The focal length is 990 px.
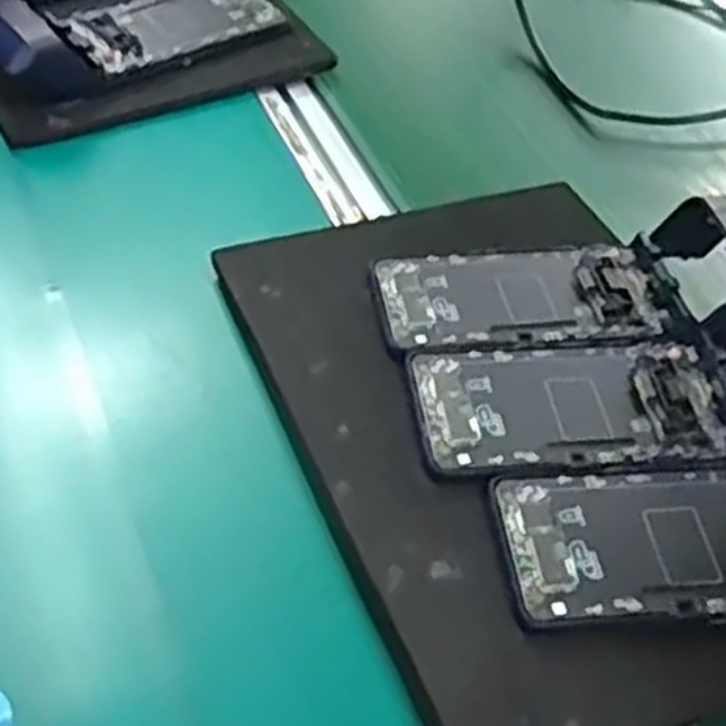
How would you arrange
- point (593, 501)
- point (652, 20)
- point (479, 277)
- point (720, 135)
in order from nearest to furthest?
point (593, 501), point (479, 277), point (720, 135), point (652, 20)

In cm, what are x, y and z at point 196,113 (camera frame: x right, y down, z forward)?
(-11.7, -17.5, 70.1)

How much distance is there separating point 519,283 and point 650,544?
0.179 metres

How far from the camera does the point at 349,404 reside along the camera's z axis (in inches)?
19.90

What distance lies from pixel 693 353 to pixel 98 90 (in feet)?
1.401

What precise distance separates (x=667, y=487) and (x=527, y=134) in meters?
0.402

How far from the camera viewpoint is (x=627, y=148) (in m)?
0.803

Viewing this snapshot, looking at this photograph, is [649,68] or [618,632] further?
[649,68]

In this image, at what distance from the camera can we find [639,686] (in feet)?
1.360

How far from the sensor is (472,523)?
0.459 meters

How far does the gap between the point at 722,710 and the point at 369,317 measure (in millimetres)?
260

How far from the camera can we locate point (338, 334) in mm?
537

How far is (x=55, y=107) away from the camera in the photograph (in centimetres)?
67.0

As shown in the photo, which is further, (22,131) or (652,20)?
(652,20)

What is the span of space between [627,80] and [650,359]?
0.513 m

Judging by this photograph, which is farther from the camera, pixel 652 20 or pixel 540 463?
pixel 652 20

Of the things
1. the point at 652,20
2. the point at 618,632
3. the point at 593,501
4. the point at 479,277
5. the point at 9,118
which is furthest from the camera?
the point at 652,20

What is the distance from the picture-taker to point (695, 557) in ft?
1.479

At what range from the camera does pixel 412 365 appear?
0.518 metres

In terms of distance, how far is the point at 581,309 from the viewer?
55.8 cm

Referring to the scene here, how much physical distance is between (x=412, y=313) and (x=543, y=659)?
20.4 centimetres

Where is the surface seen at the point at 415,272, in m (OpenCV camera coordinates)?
(0.030, -0.051, 0.569)

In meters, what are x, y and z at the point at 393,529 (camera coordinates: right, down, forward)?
(0.014, 0.077, 0.457)
